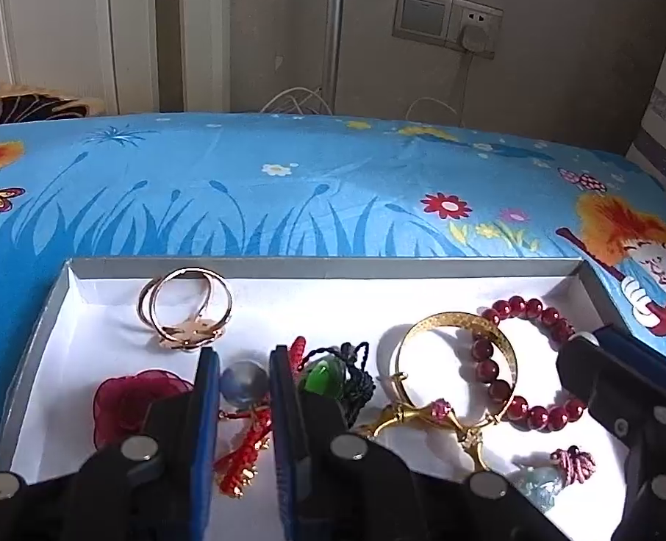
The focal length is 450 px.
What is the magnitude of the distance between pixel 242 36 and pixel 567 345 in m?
0.700

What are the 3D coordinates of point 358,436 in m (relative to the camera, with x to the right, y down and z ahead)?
(0.006, 0.032, 0.084)

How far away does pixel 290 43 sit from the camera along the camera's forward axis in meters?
0.669

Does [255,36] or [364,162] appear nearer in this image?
[364,162]

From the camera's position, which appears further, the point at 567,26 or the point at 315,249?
the point at 567,26

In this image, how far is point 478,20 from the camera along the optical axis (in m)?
0.622

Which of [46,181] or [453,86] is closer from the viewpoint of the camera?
[46,181]

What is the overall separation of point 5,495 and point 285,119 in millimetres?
374

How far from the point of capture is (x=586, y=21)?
0.593 meters

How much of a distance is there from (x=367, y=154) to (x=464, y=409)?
0.752 ft

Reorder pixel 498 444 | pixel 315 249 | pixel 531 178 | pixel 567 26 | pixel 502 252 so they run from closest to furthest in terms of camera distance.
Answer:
pixel 498 444 → pixel 315 249 → pixel 502 252 → pixel 531 178 → pixel 567 26

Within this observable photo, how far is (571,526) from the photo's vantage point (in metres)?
0.159

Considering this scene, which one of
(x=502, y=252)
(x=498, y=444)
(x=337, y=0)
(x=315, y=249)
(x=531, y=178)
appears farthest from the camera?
(x=337, y=0)

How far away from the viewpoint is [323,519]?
6.9cm

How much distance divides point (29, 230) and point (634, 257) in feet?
1.487

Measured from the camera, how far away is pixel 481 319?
0.707ft

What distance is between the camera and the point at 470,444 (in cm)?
17.7

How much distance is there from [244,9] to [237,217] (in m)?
0.524

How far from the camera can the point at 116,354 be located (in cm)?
18.5

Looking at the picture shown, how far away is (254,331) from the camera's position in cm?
20.7

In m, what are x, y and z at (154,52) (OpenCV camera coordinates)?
(-0.281, -0.361, 0.641)

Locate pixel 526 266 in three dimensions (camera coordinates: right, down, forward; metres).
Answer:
(0.111, -0.001, 0.242)

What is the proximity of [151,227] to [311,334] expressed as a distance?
12.7cm
